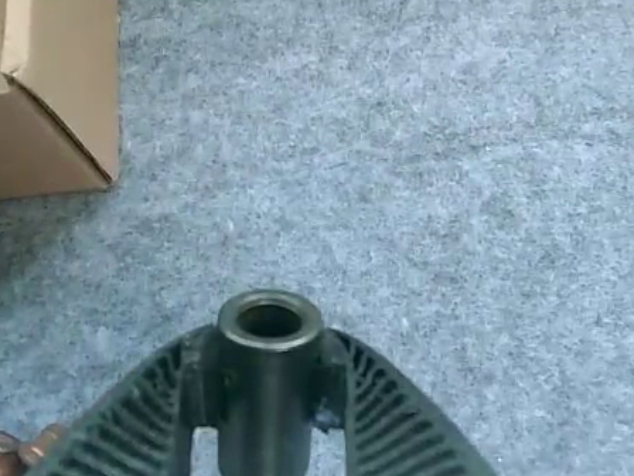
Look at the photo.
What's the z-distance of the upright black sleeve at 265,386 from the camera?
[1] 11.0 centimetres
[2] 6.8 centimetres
1
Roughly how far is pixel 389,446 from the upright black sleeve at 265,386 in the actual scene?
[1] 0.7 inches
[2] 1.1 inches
2
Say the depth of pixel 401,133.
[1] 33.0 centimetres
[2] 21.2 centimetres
2
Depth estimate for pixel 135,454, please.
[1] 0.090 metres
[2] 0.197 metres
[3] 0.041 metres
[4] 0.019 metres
1
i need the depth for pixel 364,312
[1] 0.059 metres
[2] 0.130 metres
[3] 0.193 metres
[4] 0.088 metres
3
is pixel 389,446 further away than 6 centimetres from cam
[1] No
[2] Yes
2
